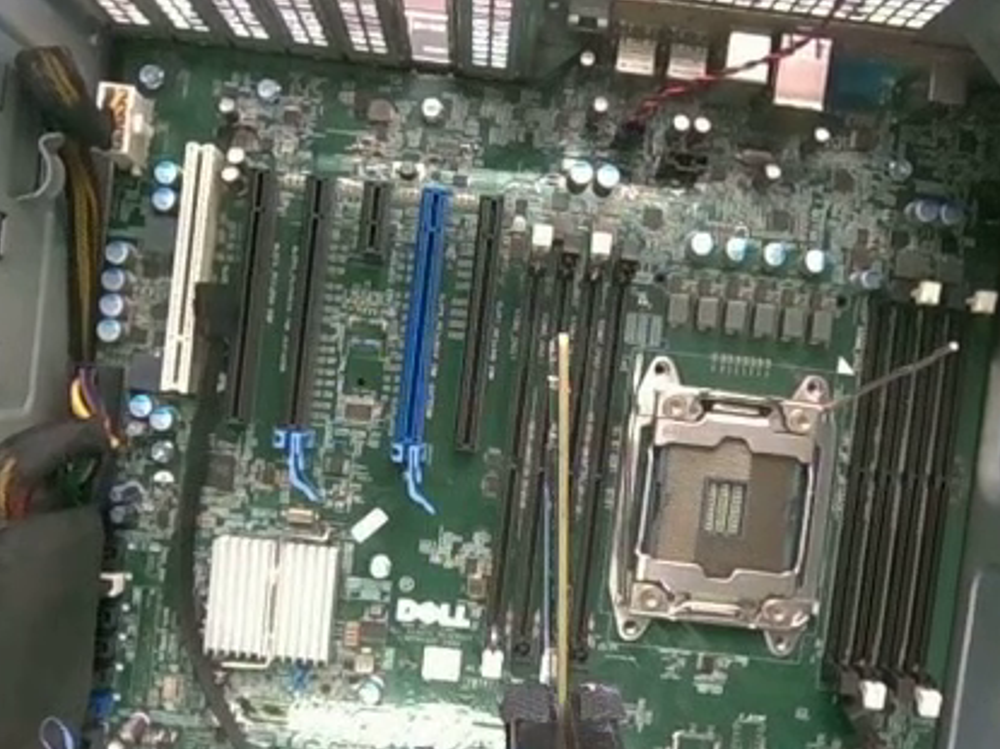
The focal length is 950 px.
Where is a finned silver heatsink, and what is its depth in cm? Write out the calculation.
Position in the image: (273, 584)
Opposite edges: (208, 595), (333, 605)
Size in the image = sqrt((333 - 208)^2 + (605 - 595)^2) = 125 px
Real size: about 4.4 cm
Distance = focal length * real size / size in the image = 950 * 4.4 / 125 = 33.4 cm
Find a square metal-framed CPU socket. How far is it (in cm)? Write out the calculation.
Position in the image: (728, 473)
Opposite edges: (711, 625), (734, 393)
Size in the image = sqrt((734 - 711)^2 + (625 - 393)^2) = 233 px
Real size: about 8.4 cm
Distance = focal length * real size / size in the image = 950 * 8.4 / 233 = 34.2 cm
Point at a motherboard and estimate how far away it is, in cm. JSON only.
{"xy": [601, 396], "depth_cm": 34.0}
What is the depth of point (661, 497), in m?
0.342
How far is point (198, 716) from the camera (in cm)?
34.3
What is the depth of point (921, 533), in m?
0.345
